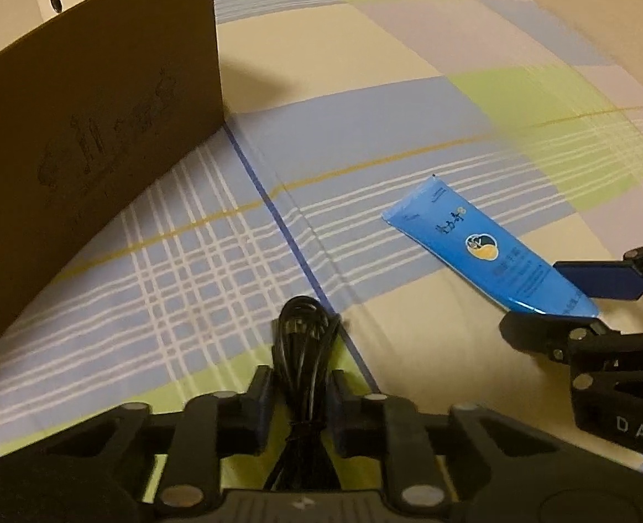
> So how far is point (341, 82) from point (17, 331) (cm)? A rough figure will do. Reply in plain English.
The estimated distance from point (17, 331) to point (341, 82) is 26 cm.
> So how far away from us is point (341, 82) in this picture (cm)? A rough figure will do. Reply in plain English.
The depth of point (341, 82) is 28 cm.
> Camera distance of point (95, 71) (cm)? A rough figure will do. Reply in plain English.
Point (95, 71) has a depth from the camera of 14 cm.
